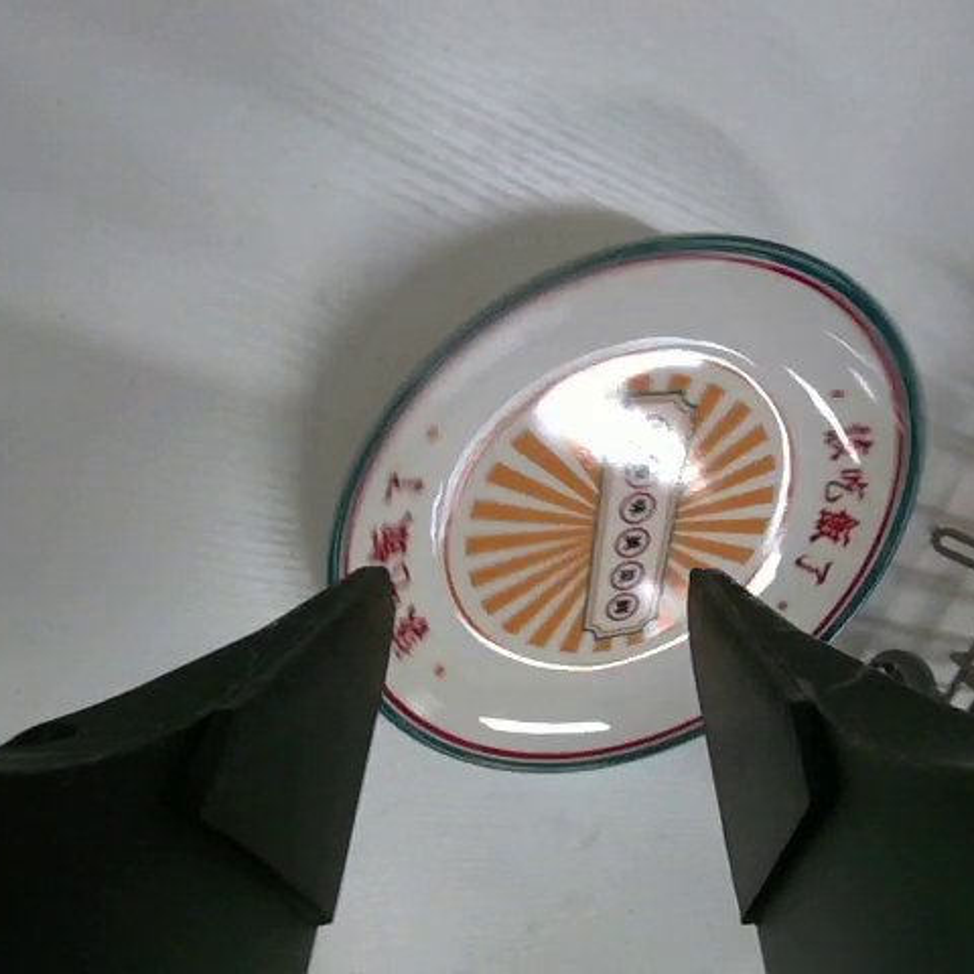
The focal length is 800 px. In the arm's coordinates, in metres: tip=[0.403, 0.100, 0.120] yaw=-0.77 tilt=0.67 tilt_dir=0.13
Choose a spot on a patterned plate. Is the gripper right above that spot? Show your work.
Patterned plate: pixel (621, 498)
Where the gripper would land: (419, 467)
Offset right in the picture ≈ 0.066 m
Offset up in the picture ≈ -0.024 m
Picture right, in the arm's axes = (cos(yaw), sin(yaw)) = (cos(-0.77), sin(-0.77)) = (0.718, -0.696)
Picture up, in the arm's axes = (-sin(yaw), cos(yaw)) = (0.696, 0.718)
Move = offset right * picture right + offset up * picture up = 0.066 * (0.718, -0.696) + (-0.024) * (0.696, 0.718) = (0.031, -0.063) m
New position = tip + move = (0.403, 0.100) + (0.031, -0.063) = (0.434, 0.037) m
Distance to move = sqrt(0.031^2 + (-0.063)^2) = 0.070 m
Lined up (within 0.02 m)? 0.070 >= 0.02, so no
